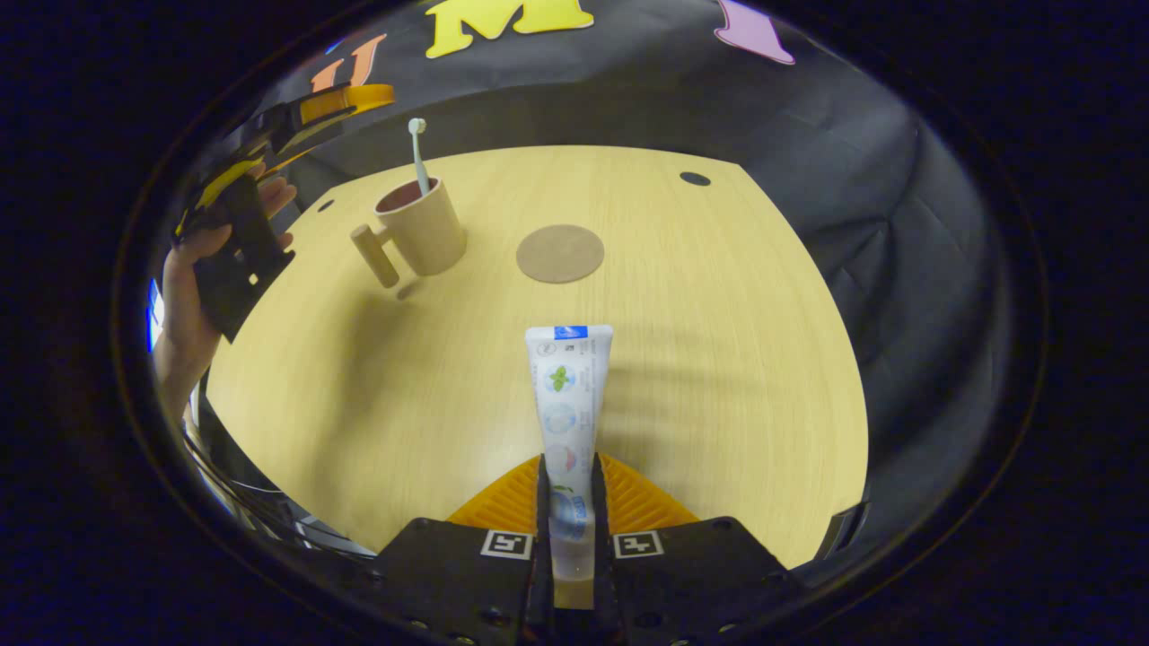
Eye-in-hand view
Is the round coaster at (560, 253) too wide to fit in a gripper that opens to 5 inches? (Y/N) N
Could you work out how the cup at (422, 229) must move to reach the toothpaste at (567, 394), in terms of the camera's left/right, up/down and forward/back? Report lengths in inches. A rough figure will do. 6 right, 6 down and 5 back
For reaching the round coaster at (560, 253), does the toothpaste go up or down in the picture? up
